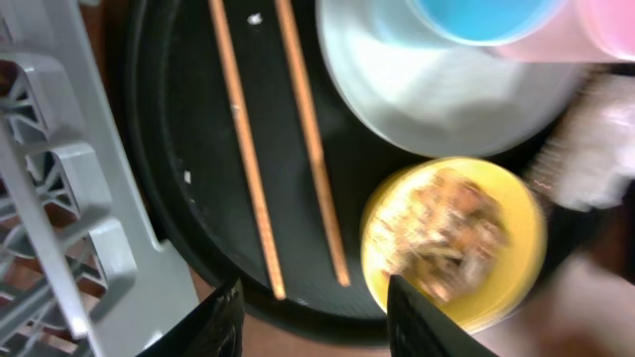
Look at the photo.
| the pink cup @ column 587, row 35 from gripper fingertips | 6.6 in |
